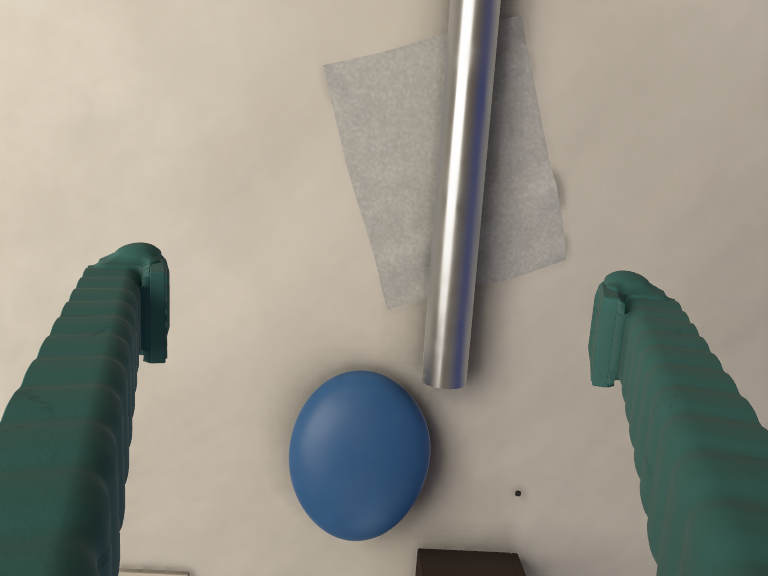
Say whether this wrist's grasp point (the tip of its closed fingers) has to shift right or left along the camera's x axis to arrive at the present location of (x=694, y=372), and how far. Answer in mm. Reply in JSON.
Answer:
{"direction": "right", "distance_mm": 85}

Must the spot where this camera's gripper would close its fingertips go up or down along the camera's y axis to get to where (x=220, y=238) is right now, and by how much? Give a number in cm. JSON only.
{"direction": "up", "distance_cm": 5.6}

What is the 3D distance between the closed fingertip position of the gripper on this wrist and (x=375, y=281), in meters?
0.337

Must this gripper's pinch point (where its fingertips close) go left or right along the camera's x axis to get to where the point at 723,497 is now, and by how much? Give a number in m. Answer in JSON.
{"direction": "right", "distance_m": 0.059}

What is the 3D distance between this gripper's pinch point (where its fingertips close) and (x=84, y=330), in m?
0.145

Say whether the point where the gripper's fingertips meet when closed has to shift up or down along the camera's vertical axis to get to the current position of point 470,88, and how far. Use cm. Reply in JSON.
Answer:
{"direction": "up", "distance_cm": 18.1}

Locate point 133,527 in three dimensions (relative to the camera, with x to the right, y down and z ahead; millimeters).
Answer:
(-262, 251, 685)

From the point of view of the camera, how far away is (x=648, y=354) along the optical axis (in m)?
0.198

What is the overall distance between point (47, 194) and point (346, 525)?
1.387 feet

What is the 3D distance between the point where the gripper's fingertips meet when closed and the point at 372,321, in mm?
346

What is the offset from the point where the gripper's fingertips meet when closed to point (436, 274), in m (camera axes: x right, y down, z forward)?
(0.049, -0.021, 0.300)

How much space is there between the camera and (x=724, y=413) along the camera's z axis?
0.151m

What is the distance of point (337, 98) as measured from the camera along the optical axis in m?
0.604

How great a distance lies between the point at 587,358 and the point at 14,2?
2.071 ft

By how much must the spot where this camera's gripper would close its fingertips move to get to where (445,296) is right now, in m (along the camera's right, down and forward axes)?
(0.057, -0.001, 0.298)

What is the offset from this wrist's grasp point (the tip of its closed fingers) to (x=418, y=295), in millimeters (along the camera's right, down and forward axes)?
(35, -1, 339)

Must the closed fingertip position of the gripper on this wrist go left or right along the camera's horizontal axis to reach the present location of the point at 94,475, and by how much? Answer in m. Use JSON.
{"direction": "left", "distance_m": 0.047}

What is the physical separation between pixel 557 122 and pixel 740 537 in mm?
561

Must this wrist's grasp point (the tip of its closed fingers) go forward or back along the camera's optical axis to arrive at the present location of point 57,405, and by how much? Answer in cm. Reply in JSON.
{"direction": "back", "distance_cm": 17.2}

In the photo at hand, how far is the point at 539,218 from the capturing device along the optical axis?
0.631 metres
